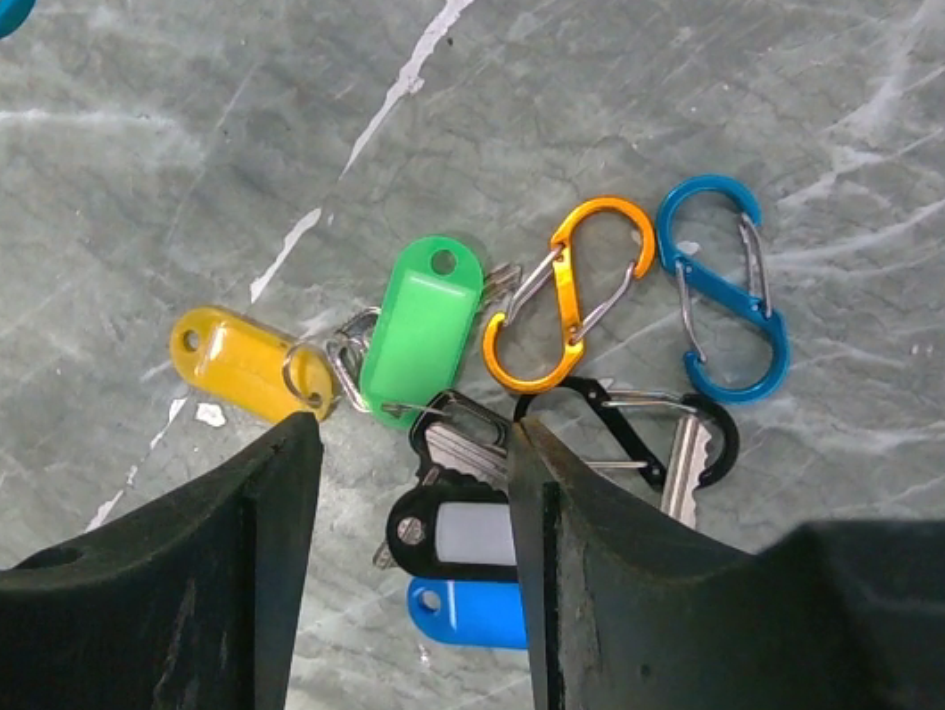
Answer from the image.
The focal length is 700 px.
### Imagine showing someone this image flipped left-to-right; which object would they see farther right, the yellow tag @ 239,361 or the blue tag @ 471,612?
the yellow tag

### If sunlight bounced off a mirror at the yellow tag @ 239,361 and landed on the blue tag @ 471,612, which way in the frame would the reflected light travel, right or left?
right

